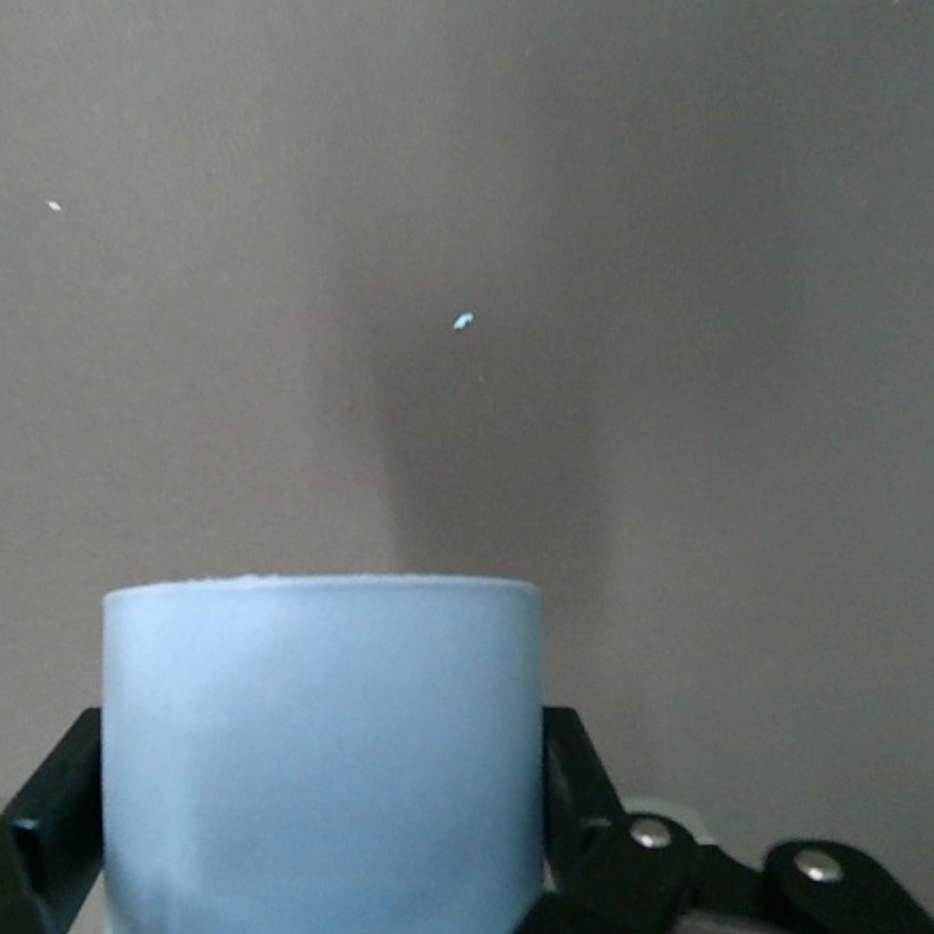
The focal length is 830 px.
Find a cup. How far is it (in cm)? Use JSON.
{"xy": [323, 741], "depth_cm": 10.6}
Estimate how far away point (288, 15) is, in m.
0.288
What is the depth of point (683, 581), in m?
0.282
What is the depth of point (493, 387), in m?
0.284
